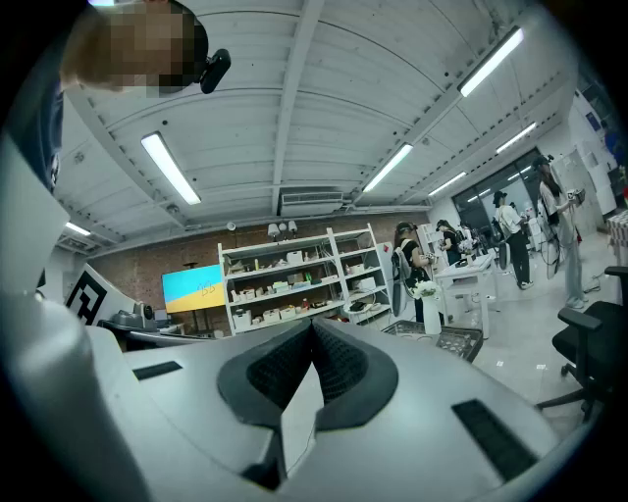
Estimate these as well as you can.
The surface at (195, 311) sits 2.27 meters from the camera.
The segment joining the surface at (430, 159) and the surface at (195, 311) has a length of 5.75 meters.
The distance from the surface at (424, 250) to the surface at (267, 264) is 4.86 meters.
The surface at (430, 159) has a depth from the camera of 2.46 meters.
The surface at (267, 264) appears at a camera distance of 2.93 meters.
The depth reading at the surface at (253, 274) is 2.30 meters.
